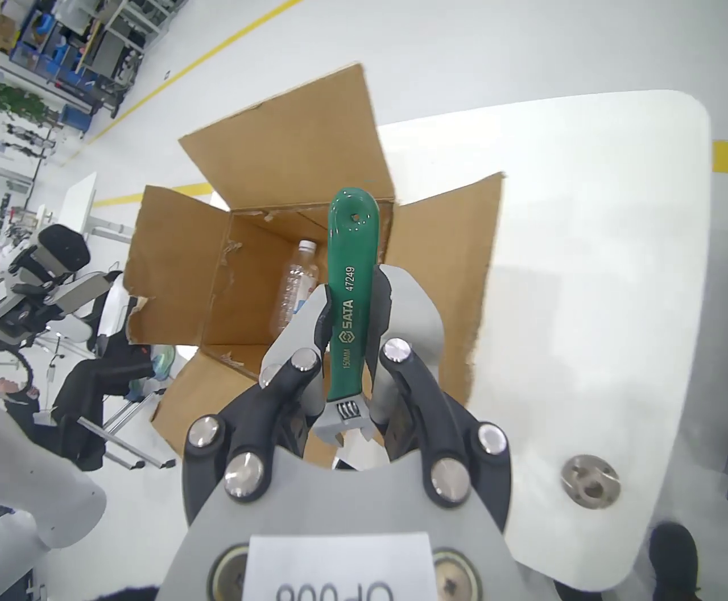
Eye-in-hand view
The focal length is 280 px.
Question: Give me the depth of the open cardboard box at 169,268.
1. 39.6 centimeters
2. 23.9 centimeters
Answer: 1

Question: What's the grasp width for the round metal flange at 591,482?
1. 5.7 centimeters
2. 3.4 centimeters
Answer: 1

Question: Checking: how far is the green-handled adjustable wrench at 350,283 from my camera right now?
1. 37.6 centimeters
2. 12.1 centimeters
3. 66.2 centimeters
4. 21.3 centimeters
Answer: 2

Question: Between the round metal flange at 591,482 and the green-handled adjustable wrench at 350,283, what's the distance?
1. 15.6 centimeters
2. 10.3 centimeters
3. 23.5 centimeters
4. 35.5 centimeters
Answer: 4

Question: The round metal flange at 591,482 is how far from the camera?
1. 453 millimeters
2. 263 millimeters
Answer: 2

